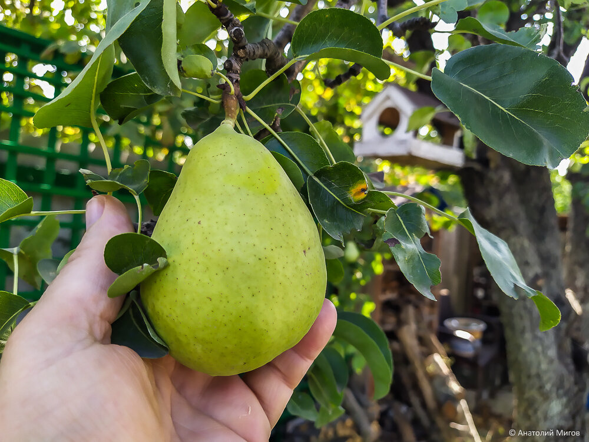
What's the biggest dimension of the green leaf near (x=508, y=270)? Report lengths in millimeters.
79 mm.
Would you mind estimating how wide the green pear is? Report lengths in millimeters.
80 mm.
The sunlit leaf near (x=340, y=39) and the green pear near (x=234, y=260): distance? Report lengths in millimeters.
119 mm.
